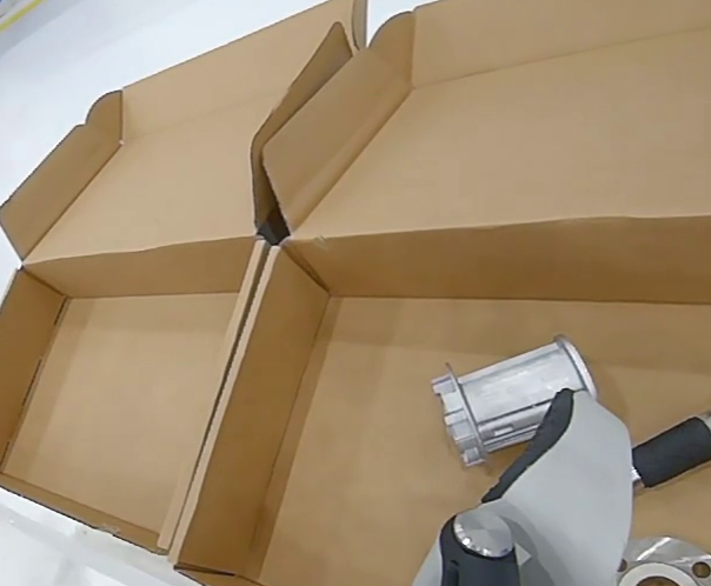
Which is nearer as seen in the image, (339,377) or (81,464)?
(339,377)

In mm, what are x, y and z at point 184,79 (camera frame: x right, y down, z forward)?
(-182, -223, 590)

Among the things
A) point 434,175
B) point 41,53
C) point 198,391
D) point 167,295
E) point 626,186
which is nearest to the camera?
point 626,186

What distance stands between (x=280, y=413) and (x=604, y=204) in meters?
0.214

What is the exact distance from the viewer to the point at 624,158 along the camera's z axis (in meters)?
0.308

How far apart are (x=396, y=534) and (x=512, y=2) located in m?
0.378

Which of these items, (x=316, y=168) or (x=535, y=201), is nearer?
(x=535, y=201)

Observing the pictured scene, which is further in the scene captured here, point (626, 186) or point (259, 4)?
point (259, 4)

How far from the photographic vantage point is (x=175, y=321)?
47.7 cm

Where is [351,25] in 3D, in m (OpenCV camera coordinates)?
(-0.008, -0.208, 0.472)

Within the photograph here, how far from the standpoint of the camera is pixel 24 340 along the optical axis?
520mm

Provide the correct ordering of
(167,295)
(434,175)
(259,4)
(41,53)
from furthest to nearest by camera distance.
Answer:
(41,53), (259,4), (167,295), (434,175)

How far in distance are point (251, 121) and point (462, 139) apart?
0.209 metres

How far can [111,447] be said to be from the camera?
440 millimetres

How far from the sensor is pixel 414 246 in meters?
0.333

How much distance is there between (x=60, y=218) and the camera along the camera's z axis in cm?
56.5

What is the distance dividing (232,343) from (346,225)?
0.328 feet

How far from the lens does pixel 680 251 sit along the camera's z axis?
0.908 feet

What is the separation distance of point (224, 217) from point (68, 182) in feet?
0.912

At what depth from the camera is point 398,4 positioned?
1.634 meters

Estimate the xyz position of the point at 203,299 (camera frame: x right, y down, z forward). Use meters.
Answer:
(-0.135, 0.005, 0.475)

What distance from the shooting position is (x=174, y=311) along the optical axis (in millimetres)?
485

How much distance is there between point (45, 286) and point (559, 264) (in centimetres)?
48.7
